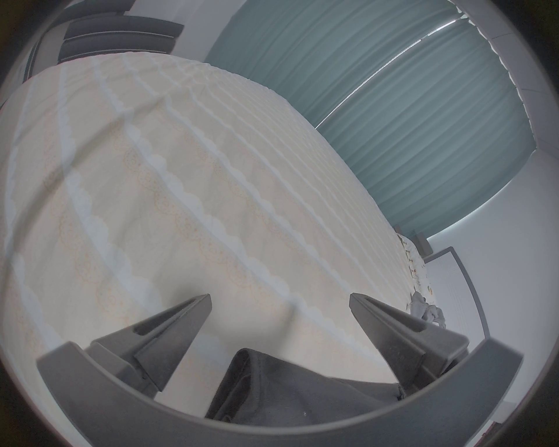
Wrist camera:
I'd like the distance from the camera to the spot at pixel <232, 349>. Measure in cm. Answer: 8.8 centimeters
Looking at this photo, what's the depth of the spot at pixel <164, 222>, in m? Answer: 0.102 meters
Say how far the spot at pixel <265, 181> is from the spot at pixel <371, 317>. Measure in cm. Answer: 19.9 centimeters
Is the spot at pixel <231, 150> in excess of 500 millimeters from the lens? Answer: no
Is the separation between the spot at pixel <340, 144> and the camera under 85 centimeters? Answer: no
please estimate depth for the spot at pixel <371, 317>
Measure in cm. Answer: 6.6 centimeters
